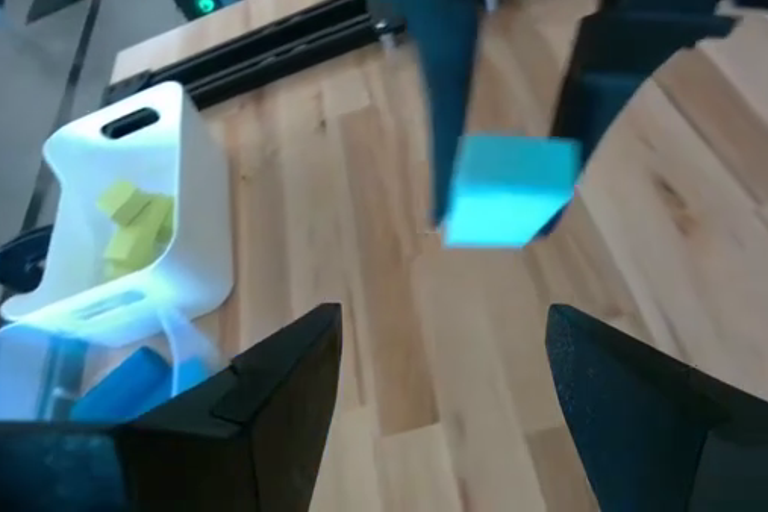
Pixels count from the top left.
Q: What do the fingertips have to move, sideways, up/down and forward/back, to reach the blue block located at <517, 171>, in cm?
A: Right 2.1 cm, up 2.7 cm, forward 4.3 cm
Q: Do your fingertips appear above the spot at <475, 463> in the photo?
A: Yes
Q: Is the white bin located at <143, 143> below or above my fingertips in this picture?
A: Above
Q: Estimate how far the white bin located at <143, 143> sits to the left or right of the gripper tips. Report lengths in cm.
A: Left 25.5 cm
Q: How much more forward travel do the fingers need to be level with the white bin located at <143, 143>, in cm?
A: 35.6 cm
